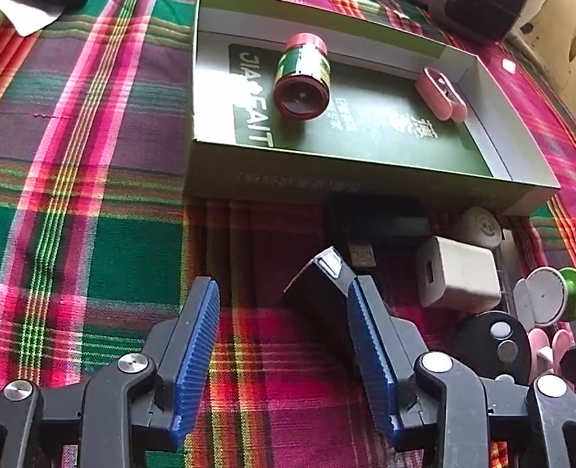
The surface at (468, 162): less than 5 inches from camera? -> No
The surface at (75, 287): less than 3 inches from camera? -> No
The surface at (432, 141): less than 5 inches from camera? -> No
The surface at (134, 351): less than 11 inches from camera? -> Yes
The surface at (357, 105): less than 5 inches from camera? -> No
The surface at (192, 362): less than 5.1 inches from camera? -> Yes
